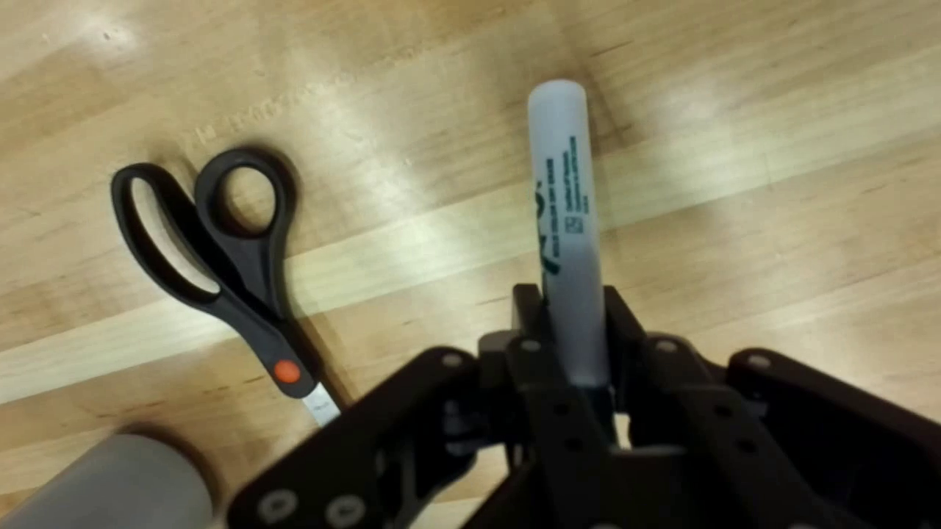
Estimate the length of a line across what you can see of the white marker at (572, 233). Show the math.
Real span ≈ 1.7 cm
Edges: (539, 236), (597, 231)
Span in pixels = √((597 - 539)² + (236 - 231)²) = 58 px
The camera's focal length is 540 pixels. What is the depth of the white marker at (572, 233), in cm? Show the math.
Depth = focal length · real span / span in pixels = 540 · 1.7 / 58 = 15.8 cm
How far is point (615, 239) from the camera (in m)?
0.193
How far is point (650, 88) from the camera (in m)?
0.174
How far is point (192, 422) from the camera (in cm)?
26.6
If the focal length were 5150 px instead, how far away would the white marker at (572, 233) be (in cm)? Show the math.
Depth = focal length · real span / span in pixels = 5150 · 1.7 / 58 = 150.9 cm
